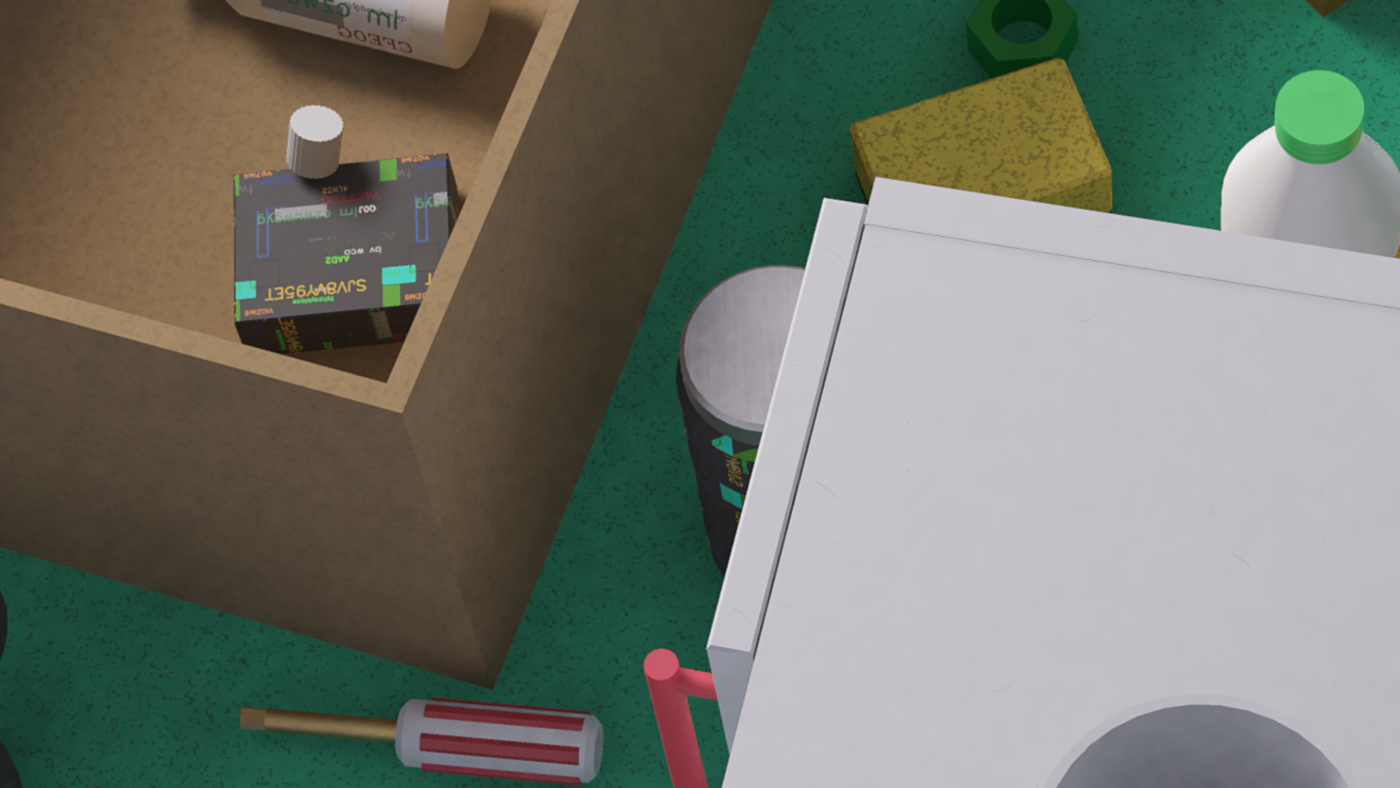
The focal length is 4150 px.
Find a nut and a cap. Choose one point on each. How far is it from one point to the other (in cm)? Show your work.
Nut: at (1020, 55), depth ≈ 164.7 cm
Cap: at (314, 142), depth ≈ 161.8 cm
Difference across the image ≈ 28.0 cm
Depth difference = 164.7 − 161.8 = 2.9 cm
Straight-line distance = √(difference across the image² + depth difference²) = √(28.0² + 2.9²) = 28.1 cm
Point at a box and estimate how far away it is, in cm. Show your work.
Pixel: (339, 252)
Edge pixels: (337, 168), (354, 346)
Size in the image = √((354 − 337)² + (346 − 168)²) = 179 px
Actual size ≈ 7.2 cm
Depth = focal length × actual size ÷ size in the image = 4150 × 7.2 ÷ 179 = 166.9 cm
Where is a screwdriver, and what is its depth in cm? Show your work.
Pixel: (464, 737)
Edge pixels: (239, 717), (602, 750)
Size in the image = √((602 − 239)² + (750 − 717)²) = 364 px
Actual size ≈ 13.8 cm
Depth = focal length × actual size ÷ size in the image = 4150 × 13.8 ÷ 364 = 157.3 cm
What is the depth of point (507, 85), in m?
1.684
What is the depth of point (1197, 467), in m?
1.236
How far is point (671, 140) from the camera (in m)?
1.601
